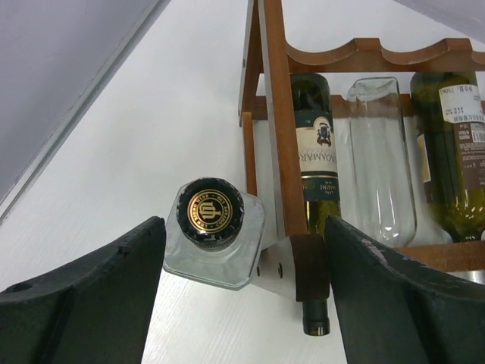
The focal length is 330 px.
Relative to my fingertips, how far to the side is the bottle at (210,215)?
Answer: left: 1.3 cm
